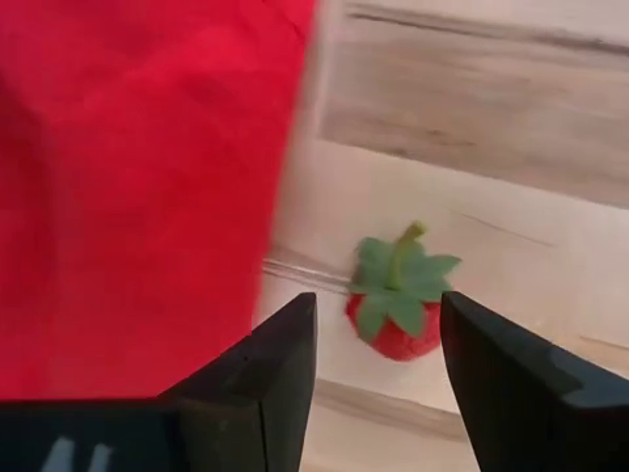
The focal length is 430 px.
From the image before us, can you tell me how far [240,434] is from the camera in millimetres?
52

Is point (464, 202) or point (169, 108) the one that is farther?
point (464, 202)

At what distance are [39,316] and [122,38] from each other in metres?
0.12

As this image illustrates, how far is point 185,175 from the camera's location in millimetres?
111

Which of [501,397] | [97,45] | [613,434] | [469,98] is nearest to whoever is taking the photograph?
[613,434]

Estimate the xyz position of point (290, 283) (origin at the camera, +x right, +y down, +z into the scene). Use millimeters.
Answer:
(-8, 17, 151)

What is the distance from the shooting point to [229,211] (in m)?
0.12

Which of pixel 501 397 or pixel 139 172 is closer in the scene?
pixel 501 397

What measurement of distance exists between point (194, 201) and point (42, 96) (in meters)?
0.04

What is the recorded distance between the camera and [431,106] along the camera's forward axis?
0.12 m

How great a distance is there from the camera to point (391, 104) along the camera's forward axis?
12.5 centimetres

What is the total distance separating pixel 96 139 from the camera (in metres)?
0.10

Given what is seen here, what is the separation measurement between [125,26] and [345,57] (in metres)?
0.06

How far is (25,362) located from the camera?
179mm

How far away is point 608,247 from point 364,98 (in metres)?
0.09

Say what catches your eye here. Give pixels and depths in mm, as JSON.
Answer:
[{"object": "red cloth", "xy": [88, 184], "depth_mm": 101}, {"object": "strawberry", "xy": [395, 315], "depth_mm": 115}, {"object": "counter", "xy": [598, 197], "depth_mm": 122}]

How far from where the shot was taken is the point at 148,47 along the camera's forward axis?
100 millimetres

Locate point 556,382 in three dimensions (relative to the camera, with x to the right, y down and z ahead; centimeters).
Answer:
(3.5, 2.1, 5.9)
